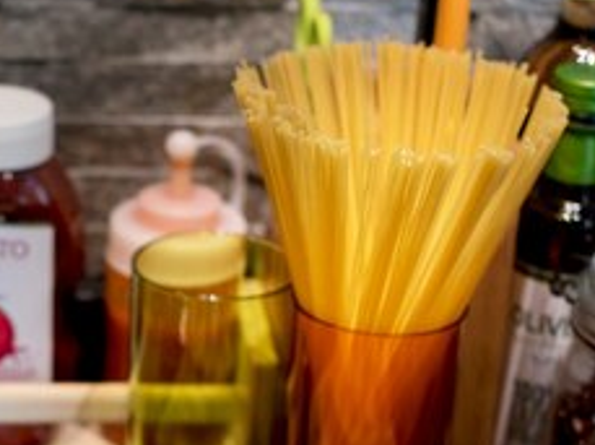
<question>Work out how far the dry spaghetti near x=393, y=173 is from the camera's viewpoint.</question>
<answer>Around 132.5 centimeters.</answer>
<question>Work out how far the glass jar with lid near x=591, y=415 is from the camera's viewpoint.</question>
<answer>Around 140.5 centimeters.</answer>
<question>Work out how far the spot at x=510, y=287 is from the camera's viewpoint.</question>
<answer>Around 146.0 centimeters.</answer>
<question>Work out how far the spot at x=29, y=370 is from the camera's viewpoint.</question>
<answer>Around 152.2 centimeters.</answer>
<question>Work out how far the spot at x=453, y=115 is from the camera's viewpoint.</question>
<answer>Around 136.7 centimeters.</answer>
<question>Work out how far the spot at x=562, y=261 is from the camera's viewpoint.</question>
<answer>Around 144.5 centimeters.</answer>
